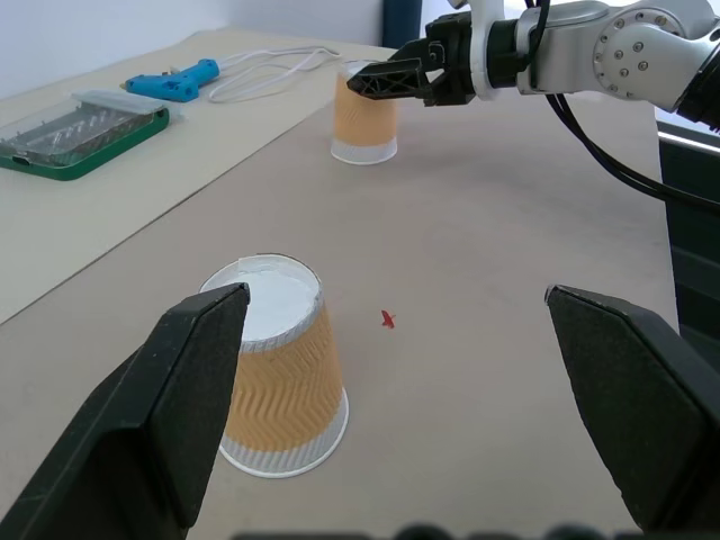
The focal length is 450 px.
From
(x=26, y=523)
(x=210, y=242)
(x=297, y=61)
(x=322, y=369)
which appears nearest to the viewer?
(x=26, y=523)

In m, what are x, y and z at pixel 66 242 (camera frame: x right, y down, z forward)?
(-0.224, -0.020, 0.338)

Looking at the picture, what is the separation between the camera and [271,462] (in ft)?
0.664

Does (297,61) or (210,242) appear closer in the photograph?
(210,242)

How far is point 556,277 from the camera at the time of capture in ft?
0.993

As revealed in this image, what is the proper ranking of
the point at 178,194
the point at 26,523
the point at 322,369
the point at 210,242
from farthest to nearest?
the point at 178,194 > the point at 210,242 > the point at 322,369 > the point at 26,523

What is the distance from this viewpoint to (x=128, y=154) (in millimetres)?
457

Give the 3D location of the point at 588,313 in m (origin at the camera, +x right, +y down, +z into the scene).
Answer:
(0.043, 0.008, 0.084)

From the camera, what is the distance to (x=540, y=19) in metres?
0.303

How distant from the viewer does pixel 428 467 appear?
202 mm

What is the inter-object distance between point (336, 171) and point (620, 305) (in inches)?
14.22

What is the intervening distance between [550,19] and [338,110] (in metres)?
0.191

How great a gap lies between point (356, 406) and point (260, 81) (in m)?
0.534

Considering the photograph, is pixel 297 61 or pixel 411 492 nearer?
pixel 411 492

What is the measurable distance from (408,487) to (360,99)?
32.5cm

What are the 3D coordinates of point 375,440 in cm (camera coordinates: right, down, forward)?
(0.7, 8.3, 21.3)

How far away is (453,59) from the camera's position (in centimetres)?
33.6

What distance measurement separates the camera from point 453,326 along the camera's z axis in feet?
0.882

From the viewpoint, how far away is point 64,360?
0.252 m

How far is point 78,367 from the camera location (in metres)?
0.248

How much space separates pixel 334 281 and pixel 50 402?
0.173m

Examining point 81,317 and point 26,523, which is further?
point 81,317

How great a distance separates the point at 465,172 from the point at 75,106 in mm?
428
